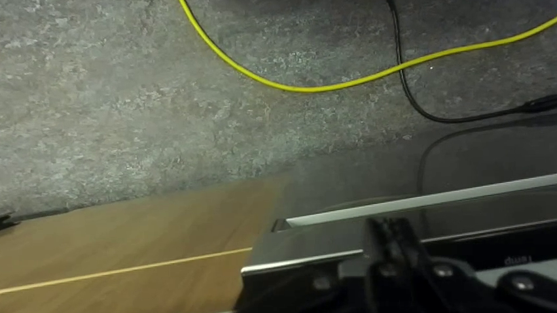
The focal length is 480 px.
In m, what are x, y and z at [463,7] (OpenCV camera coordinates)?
(0.383, -0.309, 1.004)

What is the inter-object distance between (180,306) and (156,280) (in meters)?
0.070

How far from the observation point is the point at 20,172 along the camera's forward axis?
1.157 meters

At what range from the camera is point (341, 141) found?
1.054 meters

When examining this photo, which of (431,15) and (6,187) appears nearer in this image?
(431,15)

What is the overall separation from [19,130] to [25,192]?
14.7cm

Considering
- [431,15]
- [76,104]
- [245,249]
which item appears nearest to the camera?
[245,249]

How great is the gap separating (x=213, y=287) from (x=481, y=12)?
0.922 m

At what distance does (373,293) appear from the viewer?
11.3 centimetres

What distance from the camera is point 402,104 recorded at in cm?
103.3

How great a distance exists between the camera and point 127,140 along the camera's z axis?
1117 mm

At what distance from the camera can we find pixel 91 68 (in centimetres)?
111.2

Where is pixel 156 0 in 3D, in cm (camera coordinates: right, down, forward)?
(-26.3, -33.7, 107.9)

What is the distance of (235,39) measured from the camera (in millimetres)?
1063

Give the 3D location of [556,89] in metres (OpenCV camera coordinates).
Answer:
(0.584, -0.142, 1.001)

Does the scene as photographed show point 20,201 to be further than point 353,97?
Yes

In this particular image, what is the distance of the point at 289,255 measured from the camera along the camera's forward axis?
252 mm

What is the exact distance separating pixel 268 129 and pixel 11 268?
0.650m

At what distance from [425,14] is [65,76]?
2.642 ft

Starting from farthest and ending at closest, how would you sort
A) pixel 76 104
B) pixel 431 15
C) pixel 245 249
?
pixel 76 104
pixel 431 15
pixel 245 249

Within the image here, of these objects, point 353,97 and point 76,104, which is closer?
point 353,97

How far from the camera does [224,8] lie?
105.8 centimetres

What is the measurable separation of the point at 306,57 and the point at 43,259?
0.698 meters
